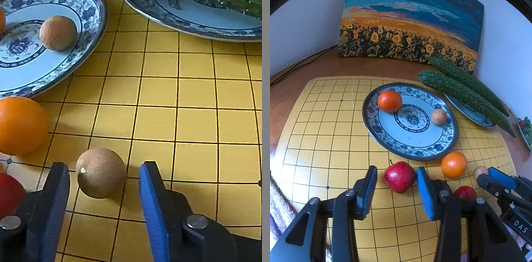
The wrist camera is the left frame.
which nearer the tan round fruit at <58, 32> or the larger orange at <17, 125> - the larger orange
breadth of the tan round fruit at <58, 32> - 3cm
